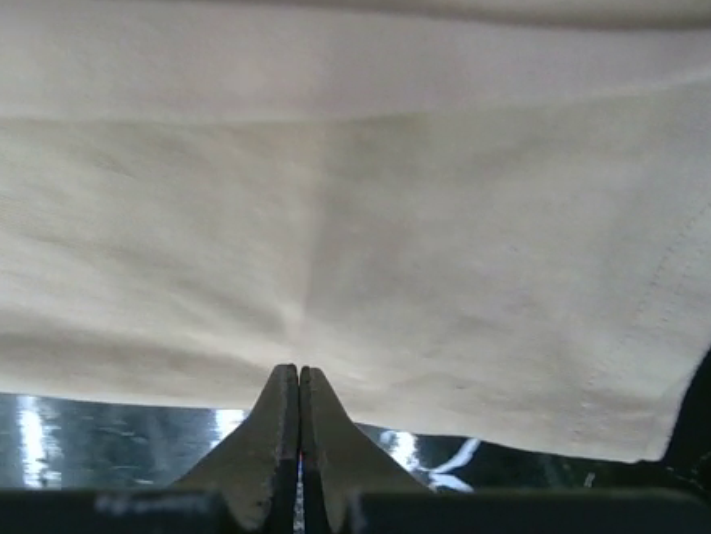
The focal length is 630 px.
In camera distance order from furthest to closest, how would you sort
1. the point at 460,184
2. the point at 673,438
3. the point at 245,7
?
the point at 673,438 → the point at 460,184 → the point at 245,7

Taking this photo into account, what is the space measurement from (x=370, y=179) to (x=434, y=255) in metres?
0.03

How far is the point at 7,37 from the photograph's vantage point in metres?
0.12

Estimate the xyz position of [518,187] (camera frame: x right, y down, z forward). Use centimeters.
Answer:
(3.8, -1.8, 15.1)

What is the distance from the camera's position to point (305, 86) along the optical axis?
0.429 ft

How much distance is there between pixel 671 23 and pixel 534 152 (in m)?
0.04

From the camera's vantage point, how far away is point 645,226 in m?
0.16

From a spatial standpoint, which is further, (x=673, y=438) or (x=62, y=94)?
(x=673, y=438)

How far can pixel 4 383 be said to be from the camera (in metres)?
0.16

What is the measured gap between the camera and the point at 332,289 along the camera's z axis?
6.26 inches

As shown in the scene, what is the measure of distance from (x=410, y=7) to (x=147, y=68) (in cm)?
5.3

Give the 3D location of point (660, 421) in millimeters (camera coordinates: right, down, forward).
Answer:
(91, 46, 193)

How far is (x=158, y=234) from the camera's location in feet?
0.47

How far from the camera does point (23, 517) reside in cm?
3.2

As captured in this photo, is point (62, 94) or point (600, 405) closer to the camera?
point (62, 94)

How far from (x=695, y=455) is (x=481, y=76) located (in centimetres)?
15.6

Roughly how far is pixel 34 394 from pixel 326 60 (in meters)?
0.11

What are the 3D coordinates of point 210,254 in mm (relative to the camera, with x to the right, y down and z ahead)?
(-35, -3, 149)

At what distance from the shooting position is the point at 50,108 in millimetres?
125

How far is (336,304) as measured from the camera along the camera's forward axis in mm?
161

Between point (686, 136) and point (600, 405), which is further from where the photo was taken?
point (600, 405)

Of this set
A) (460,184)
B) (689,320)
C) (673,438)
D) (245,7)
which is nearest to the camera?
(245,7)

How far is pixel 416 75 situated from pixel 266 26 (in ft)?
0.10
